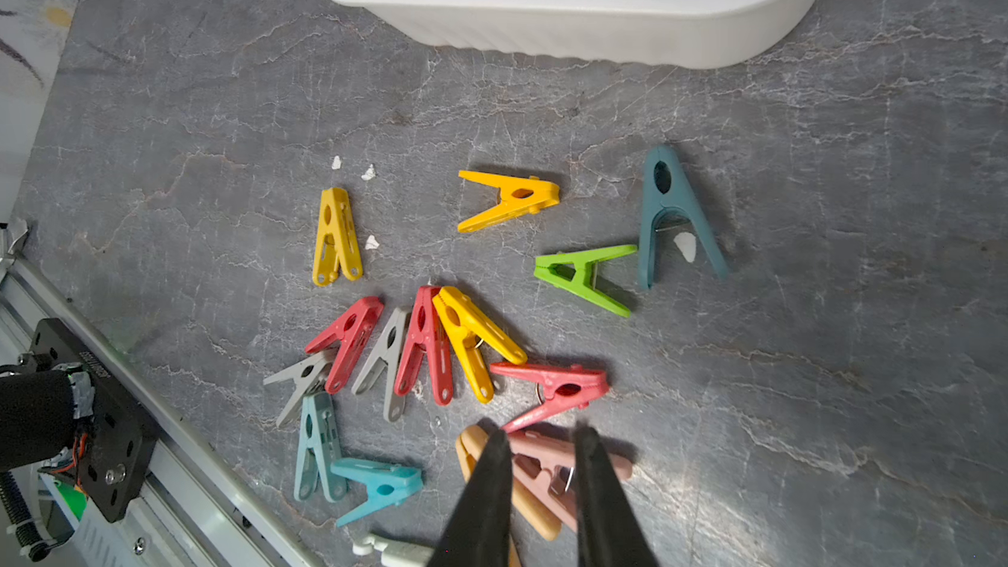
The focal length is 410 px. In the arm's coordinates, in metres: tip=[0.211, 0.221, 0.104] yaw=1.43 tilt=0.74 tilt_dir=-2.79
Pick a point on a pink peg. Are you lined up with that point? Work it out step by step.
Pink peg: at (549, 469)
Where the gripper would land if lowered straight down: (622, 383)
Gap right in the picture ≈ -0.030 m
Gap up in the picture ≈ -0.032 m
Picture right, in the arm's axes = (cos(yaw), sin(yaw)) = (cos(1.43), sin(1.43)) = (0.140, 0.990)
Picture up, in the arm's axes = (-sin(yaw), cos(yaw)) = (-0.990, 0.140)
Move = gap right × picture right + gap up × picture up = -0.030 × (0.140, 0.990) + (-0.032) × (-0.990, 0.140) = (0.027, -0.034) m
Target = tip + move = (0.211, 0.221) + (0.027, -0.034) = (0.238, 0.187) m
Length of the move = √(0.027² + (-0.034)²) = 0.043 m
Lined up (within 0.02 m)? 0.043 ≥ 0.02, so no
